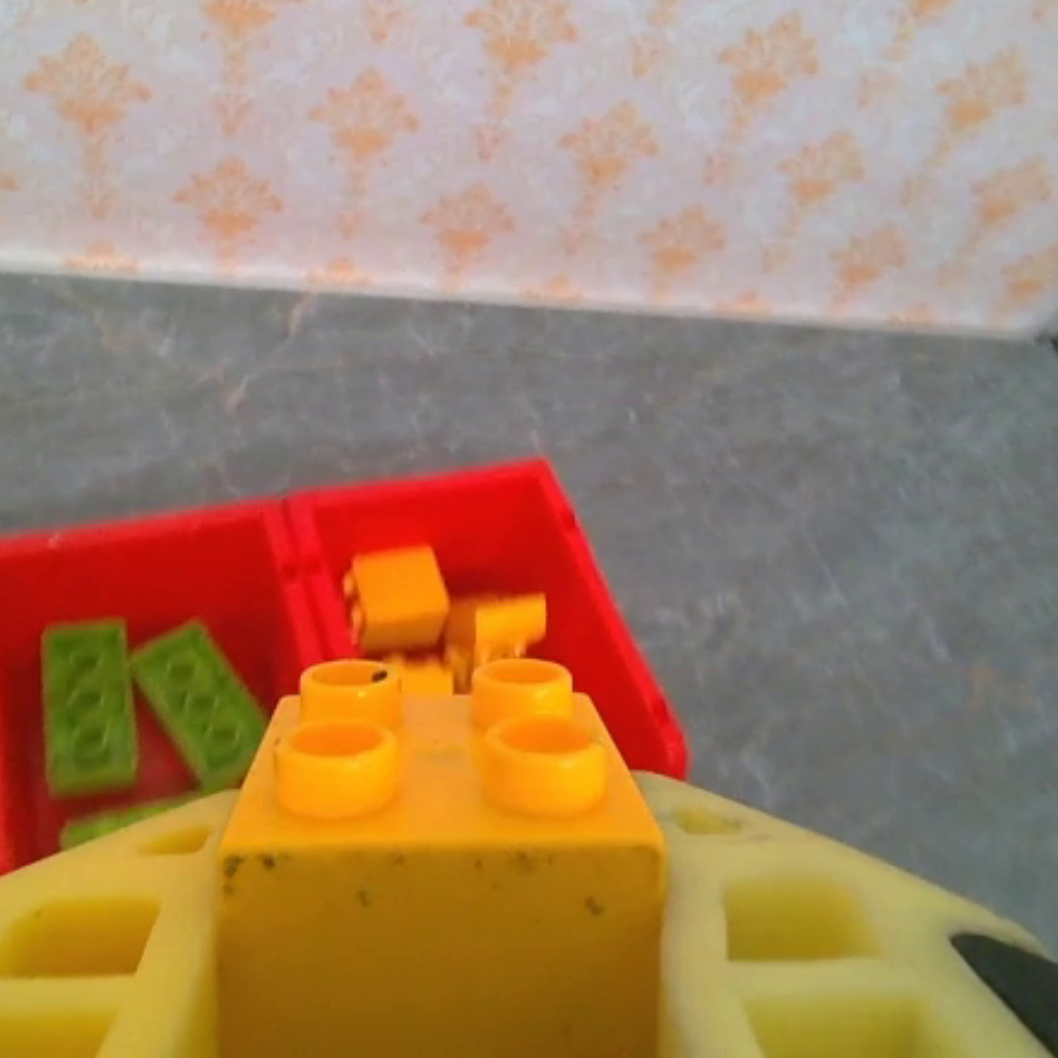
> how wide would u say the lime green long plastic brick at (87, 691) is
(in meters)
0.034 m
> the depth at the yellow brick at (450, 924) (meters)?
0.065 m
> Estimate the physical length of the lime green long plastic brick at (87, 691) from the picture. (in meters)
0.068 m
> Please give distance of the lime green long plastic brick at (87, 691) from the lime green lego at (183, 674). (in meters)
0.037 m
